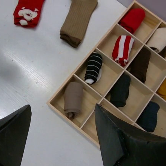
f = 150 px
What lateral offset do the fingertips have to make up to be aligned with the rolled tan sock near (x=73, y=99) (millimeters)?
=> 21 millimeters to the right
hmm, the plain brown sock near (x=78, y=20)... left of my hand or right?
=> Right
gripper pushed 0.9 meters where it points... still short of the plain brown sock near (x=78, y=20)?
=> No
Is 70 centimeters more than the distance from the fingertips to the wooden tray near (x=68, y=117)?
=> Yes
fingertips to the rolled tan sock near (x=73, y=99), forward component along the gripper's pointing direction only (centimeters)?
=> 16.1 centimeters
